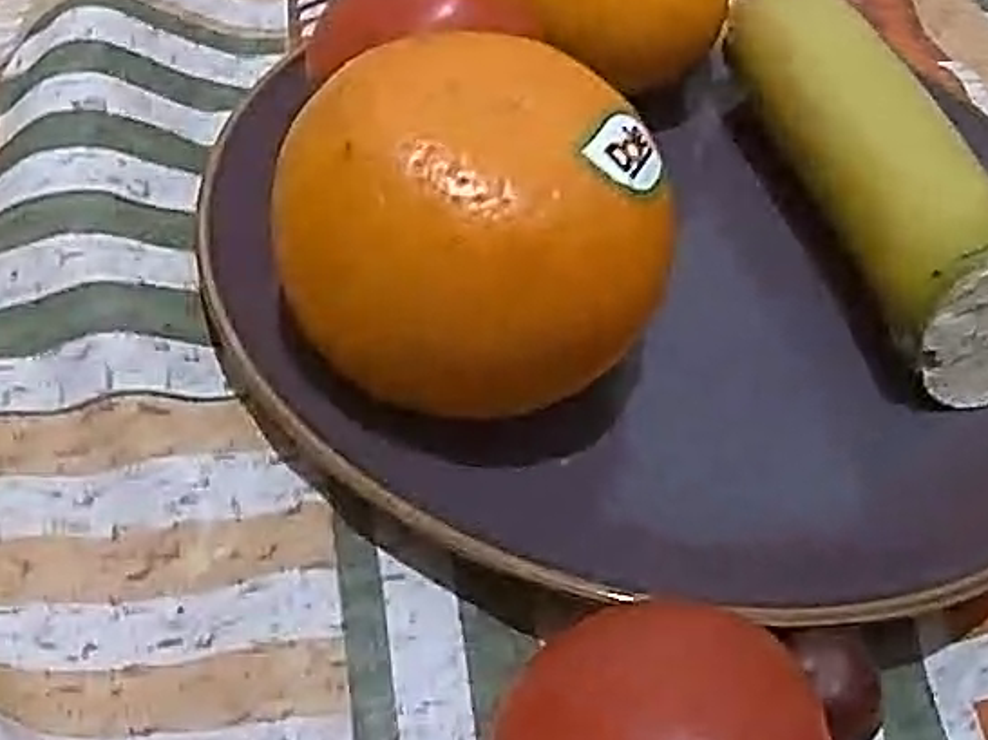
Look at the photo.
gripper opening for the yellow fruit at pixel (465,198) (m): 0.062
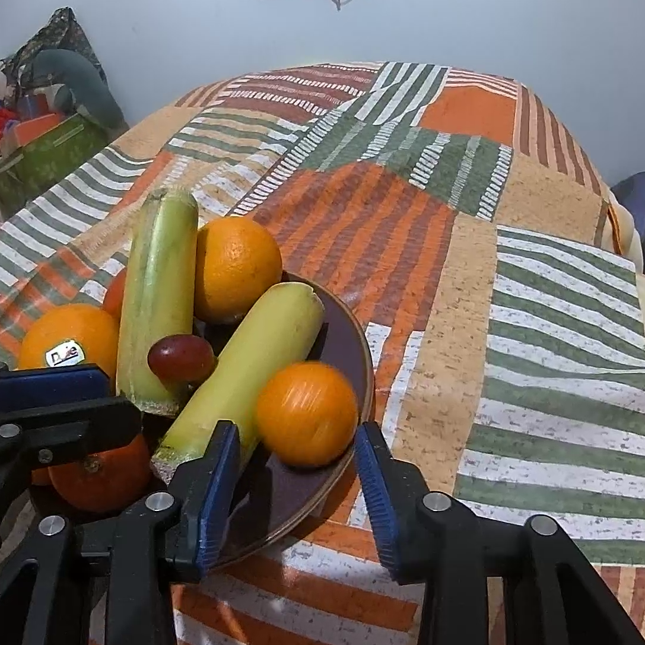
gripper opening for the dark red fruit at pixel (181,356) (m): 0.019
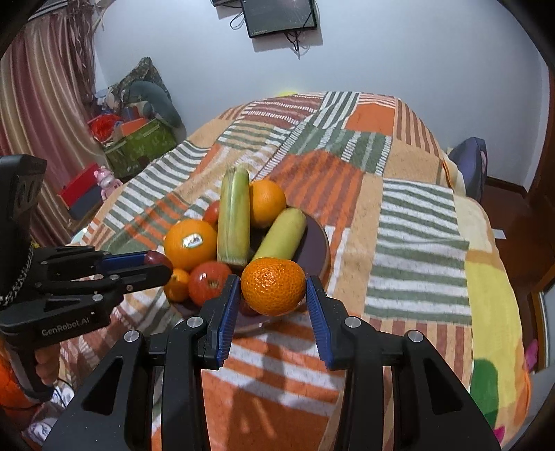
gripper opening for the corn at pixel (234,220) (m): 0.033
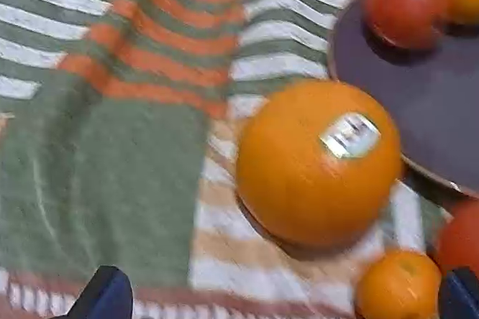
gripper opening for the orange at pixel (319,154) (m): 0.059
